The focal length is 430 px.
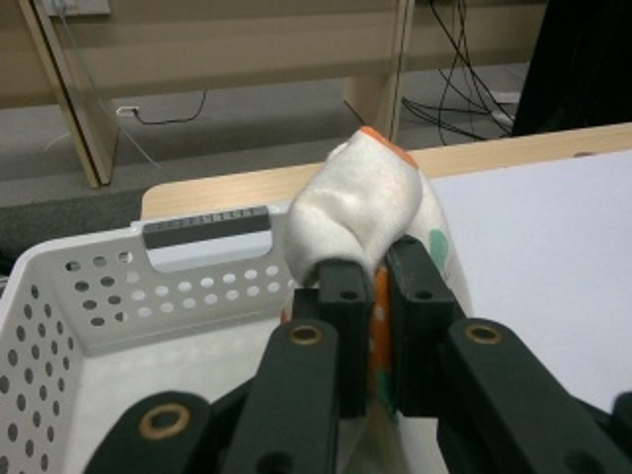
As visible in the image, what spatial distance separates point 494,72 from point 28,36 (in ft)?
7.160

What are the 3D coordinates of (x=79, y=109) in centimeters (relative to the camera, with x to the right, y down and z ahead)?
(-83.8, -45.4, 153.8)

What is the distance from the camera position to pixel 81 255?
257mm

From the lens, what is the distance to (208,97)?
2.390 meters

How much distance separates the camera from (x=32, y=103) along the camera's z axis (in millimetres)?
1493

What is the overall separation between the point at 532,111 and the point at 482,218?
1.346 metres

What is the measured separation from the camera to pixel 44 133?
6.717 feet

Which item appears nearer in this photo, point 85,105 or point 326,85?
point 85,105

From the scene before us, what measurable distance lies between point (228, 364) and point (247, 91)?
2.372m

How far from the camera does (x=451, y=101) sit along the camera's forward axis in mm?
2169

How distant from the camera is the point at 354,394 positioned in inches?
3.16

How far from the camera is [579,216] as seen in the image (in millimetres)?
407

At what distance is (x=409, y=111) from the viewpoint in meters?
2.139

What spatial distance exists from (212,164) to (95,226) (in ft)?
1.745

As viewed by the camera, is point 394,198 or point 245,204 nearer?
point 394,198

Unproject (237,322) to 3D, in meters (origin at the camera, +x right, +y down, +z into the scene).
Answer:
(-0.055, 0.061, 0.308)

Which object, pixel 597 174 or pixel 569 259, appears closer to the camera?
pixel 569 259
